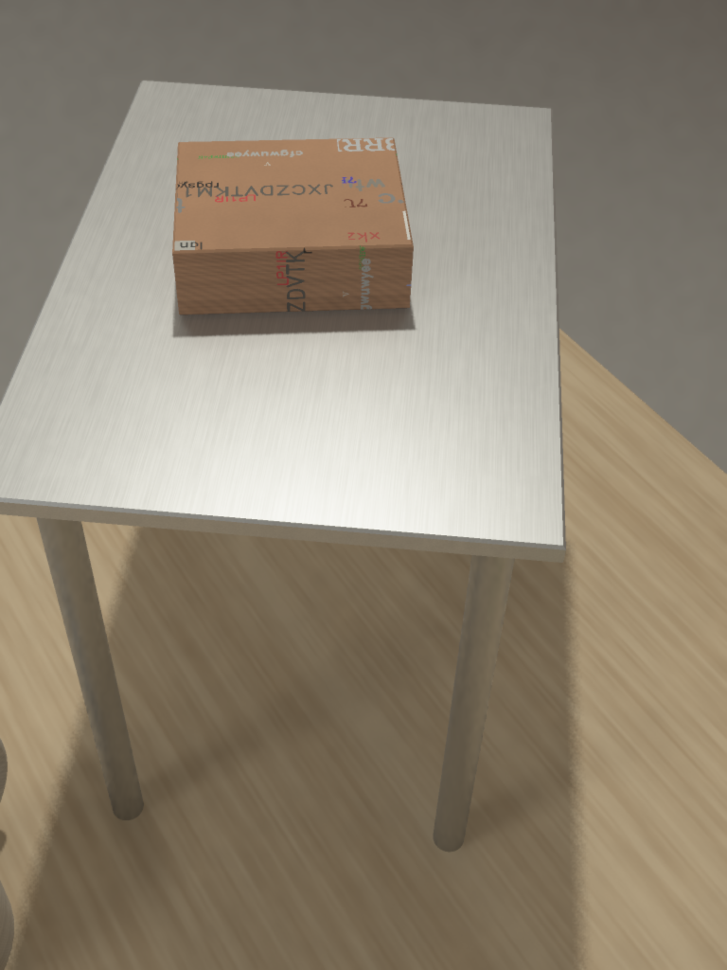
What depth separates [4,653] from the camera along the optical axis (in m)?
0.627

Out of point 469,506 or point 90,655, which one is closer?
point 469,506

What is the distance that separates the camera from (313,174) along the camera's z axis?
45.3cm

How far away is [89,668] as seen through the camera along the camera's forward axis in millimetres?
473

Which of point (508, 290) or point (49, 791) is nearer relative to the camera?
point (508, 290)

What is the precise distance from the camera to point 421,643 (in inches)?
25.08

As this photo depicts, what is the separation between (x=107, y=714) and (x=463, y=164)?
0.275m

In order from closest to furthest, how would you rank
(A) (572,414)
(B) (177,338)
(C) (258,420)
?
1. (C) (258,420)
2. (B) (177,338)
3. (A) (572,414)

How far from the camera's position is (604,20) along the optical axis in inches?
108.94

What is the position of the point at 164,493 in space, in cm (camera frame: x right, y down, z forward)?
(-6.3, 0.3, 37.9)

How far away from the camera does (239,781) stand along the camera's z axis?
0.579m

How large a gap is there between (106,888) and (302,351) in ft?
0.891

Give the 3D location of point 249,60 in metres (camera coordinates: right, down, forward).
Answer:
(-0.246, -0.915, 2.600)

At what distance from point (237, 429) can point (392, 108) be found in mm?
216

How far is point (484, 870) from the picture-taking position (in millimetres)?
551

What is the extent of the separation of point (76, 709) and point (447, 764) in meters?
0.204

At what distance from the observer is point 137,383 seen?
16.27 inches
